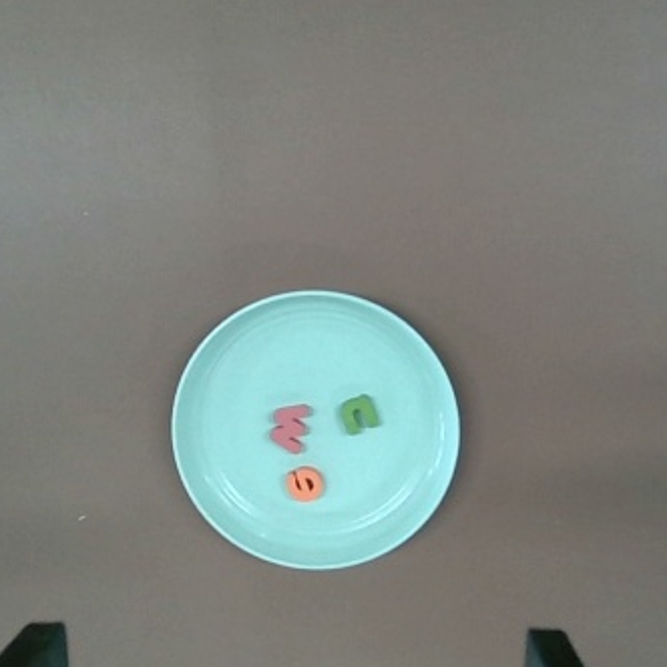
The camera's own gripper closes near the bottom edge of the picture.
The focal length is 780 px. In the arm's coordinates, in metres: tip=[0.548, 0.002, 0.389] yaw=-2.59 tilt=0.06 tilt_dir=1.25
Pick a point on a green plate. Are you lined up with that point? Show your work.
Green plate: pixel (209, 483)
Going straight down, the gripper lands at: (358, 363)
Offset right in the picture ≈ -0.107 m
Offset up in the picture ≈ -0.084 m
Picture right, in the arm's axes = (cos(yaw), sin(yaw)) = (cos(-2.59), sin(-2.59)) = (-0.852, -0.524)
Picture up, in the arm's axes = (-sin(yaw), cos(yaw)) = (0.524, -0.852)
Move = offset right × picture right + offset up × picture up = -0.107 × (-0.852, -0.524) + (-0.084) × (0.524, -0.852) = (0.047, 0.128) m
New position = tip + move = (0.548, 0.002) + (0.047, 0.128) = (0.595, 0.130) m
Length of the move = √(0.047² + 0.128²) = 0.136 m
Lined up (within 0.02 m)? 0.136 ≥ 0.02, so no
